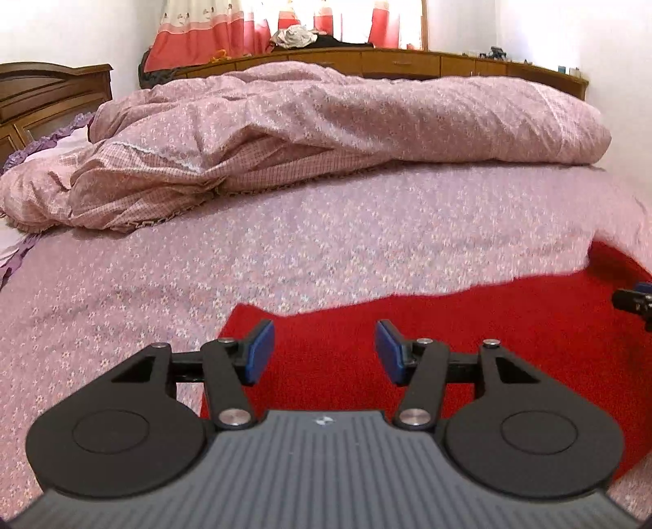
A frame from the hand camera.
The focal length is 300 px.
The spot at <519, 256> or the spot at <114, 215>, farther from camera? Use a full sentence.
Of the spot at <519, 256> and the spot at <114, 215>, the one farther from the camera is the spot at <114, 215>.
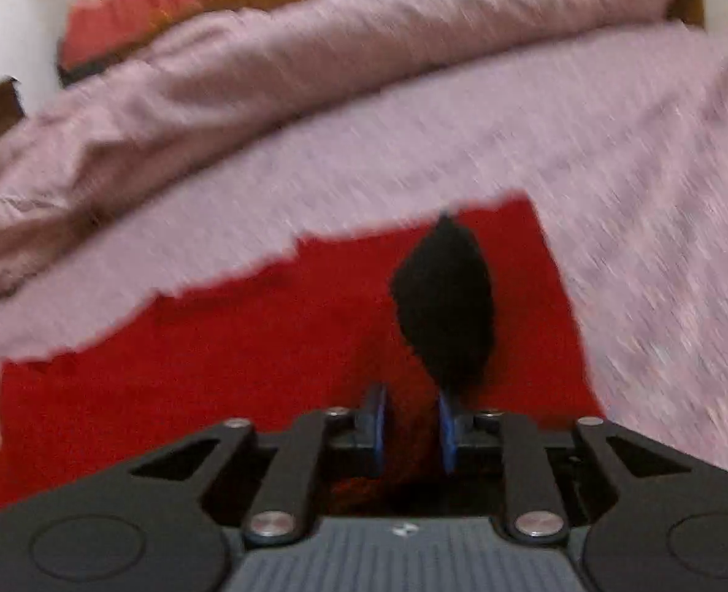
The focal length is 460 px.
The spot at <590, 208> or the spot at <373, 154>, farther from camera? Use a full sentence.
Of the spot at <590, 208> and the spot at <373, 154>, the one farther from the camera is the spot at <373, 154>.
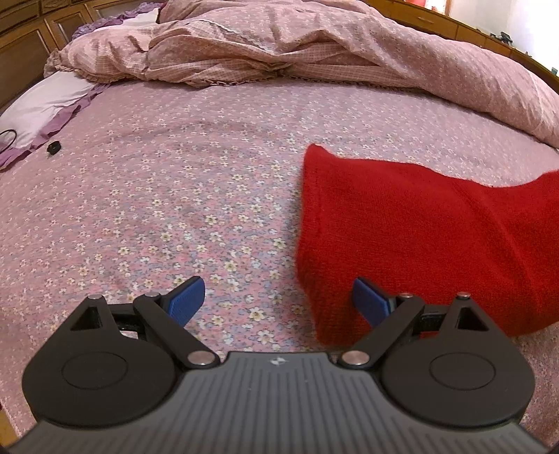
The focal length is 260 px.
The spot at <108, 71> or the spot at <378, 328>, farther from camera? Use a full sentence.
Of the spot at <108, 71> and the spot at <378, 328>, the one farther from the camera is the spot at <108, 71>.
